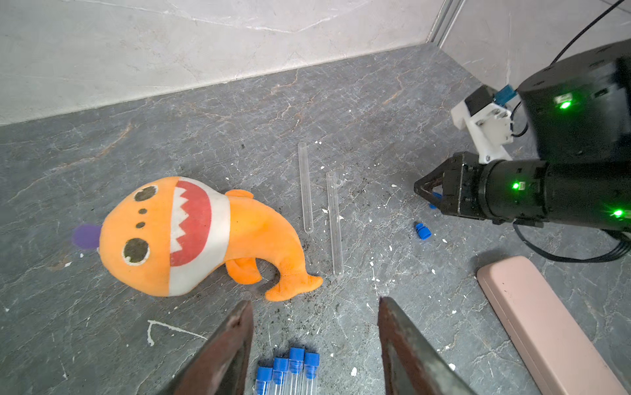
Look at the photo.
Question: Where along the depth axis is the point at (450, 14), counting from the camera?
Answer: about 59 centimetres

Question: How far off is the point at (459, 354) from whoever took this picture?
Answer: about 26 centimetres

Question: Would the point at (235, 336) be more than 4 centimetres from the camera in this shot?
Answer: yep

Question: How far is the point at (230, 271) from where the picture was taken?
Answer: about 25 centimetres

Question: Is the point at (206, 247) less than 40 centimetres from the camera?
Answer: yep

